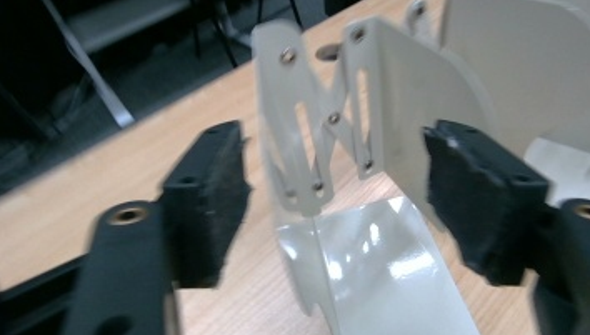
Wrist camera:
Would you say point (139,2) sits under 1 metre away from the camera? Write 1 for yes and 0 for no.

0

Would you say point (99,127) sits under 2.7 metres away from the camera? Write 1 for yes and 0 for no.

1

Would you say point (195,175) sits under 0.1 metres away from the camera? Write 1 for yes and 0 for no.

1

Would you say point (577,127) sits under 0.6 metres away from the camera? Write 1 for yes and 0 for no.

1

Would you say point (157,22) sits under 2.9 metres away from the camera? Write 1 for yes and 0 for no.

1

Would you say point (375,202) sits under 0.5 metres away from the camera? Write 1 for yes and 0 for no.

1

